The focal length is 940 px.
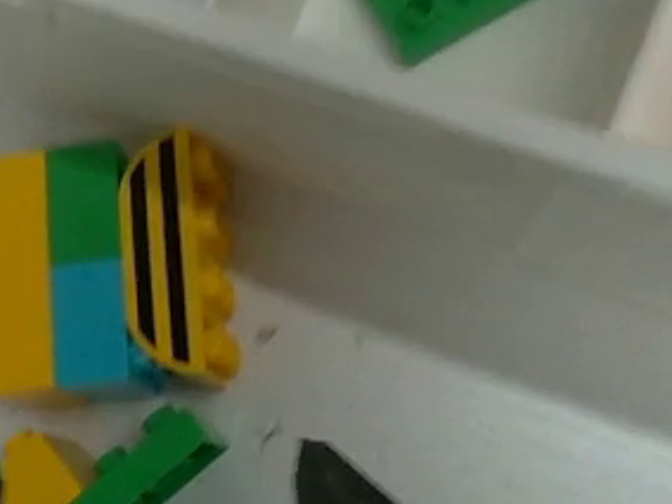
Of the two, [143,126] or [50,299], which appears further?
[143,126]

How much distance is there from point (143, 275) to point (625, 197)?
11.5 centimetres

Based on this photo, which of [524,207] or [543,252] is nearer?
[524,207]

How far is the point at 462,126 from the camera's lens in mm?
167

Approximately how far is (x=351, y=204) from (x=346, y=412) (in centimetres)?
5.5

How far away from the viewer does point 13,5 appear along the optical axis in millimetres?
191

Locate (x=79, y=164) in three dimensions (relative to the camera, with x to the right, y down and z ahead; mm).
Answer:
(-67, -23, 240)

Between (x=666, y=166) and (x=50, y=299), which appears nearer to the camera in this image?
(x=666, y=166)

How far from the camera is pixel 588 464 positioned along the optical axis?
24.2 cm

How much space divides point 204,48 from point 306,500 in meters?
0.086

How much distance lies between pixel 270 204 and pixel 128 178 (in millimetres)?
44

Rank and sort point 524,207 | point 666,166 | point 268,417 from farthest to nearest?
1. point 268,417
2. point 524,207
3. point 666,166

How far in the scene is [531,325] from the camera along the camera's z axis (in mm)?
252

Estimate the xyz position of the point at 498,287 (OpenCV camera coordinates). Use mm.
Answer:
(41, 10, 256)

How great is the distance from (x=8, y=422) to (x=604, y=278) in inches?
6.37

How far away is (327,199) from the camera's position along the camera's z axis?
0.261m

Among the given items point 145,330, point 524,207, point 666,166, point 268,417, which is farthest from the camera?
point 268,417

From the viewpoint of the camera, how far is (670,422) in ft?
0.799

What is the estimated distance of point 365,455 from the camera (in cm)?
24.5

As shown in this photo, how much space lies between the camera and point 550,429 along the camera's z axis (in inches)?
9.63

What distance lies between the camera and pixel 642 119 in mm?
263

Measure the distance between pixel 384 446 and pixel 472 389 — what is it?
27 mm

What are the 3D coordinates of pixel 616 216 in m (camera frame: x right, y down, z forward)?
(0.050, -0.006, 0.183)
